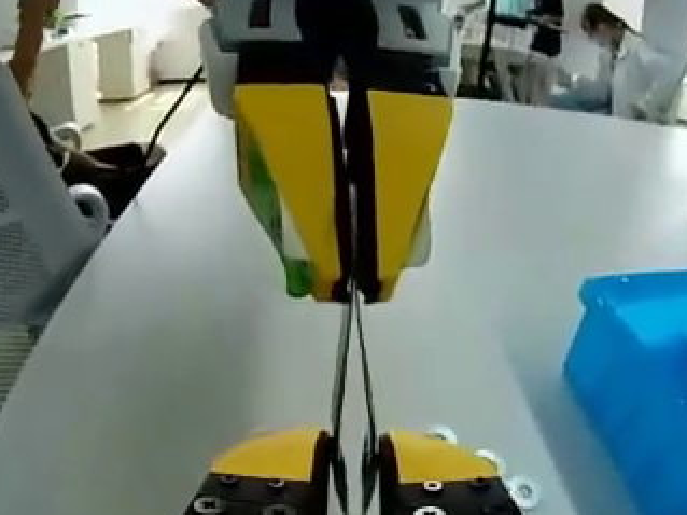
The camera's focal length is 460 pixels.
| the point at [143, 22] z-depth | 337.1 centimeters. |
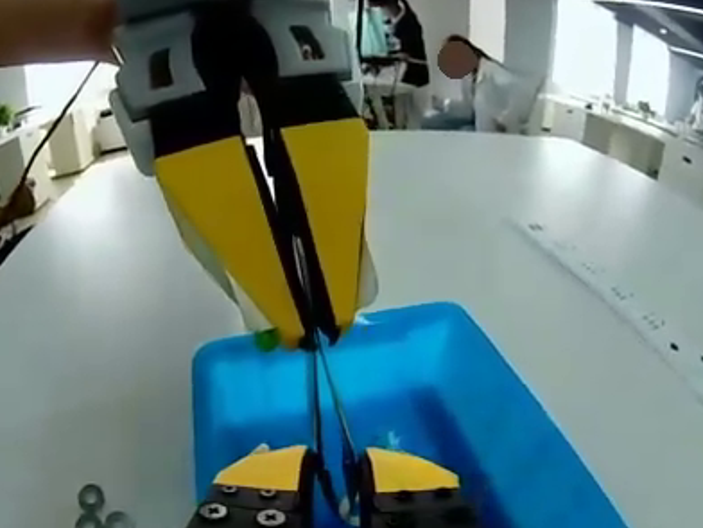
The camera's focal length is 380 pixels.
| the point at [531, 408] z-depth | 12.2 centimeters. |
